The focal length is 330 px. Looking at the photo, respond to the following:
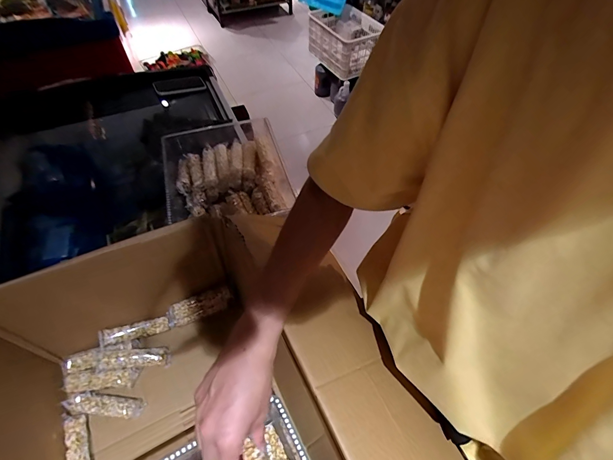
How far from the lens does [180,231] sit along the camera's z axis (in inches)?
19.01

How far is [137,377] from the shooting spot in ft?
1.850

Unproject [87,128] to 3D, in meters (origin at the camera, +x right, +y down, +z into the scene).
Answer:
(-0.876, -0.406, 1.325)

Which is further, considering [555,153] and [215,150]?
[215,150]

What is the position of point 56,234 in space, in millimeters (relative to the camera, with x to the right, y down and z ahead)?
(-758, 15, 1004)

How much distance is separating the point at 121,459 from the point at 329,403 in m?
0.379

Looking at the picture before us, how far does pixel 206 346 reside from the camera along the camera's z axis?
59.4cm

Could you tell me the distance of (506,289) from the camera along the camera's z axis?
24.4 cm

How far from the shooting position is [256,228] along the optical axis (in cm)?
50.5

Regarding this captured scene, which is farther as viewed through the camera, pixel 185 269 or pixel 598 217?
pixel 185 269

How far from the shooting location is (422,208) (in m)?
0.282

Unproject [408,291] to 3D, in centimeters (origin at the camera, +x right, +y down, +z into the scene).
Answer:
(10.6, 6.3, 34.1)

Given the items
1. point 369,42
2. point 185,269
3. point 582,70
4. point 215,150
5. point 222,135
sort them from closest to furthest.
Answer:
point 582,70, point 185,269, point 215,150, point 222,135, point 369,42

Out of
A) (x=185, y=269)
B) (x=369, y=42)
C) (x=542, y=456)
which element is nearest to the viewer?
(x=542, y=456)

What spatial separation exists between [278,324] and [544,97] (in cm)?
29.3

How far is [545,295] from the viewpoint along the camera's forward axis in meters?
0.231

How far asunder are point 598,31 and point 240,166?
0.666 metres

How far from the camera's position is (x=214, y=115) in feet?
4.517

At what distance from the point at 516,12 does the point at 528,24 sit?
0.035 ft

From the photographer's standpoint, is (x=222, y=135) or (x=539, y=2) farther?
(x=222, y=135)

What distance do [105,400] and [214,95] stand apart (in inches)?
44.39

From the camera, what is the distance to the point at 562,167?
0.608 feet

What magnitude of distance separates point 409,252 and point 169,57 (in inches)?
102.42
